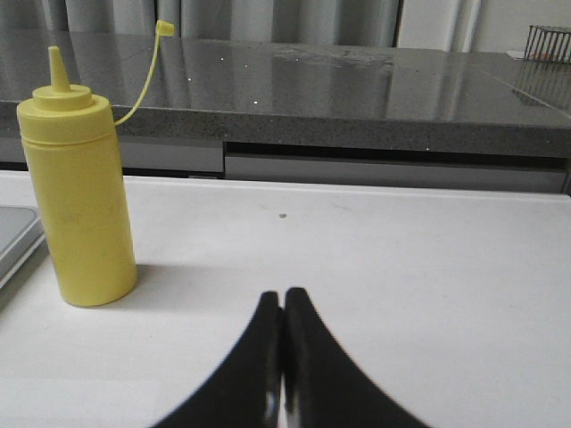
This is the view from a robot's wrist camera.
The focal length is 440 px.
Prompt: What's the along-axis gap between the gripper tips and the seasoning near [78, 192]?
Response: 194 millimeters

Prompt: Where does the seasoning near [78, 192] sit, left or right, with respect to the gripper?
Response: Left

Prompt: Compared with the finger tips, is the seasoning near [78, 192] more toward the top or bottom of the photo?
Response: Top

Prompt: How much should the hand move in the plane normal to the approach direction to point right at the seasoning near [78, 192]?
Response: 147 millimeters left; 30 millimeters down

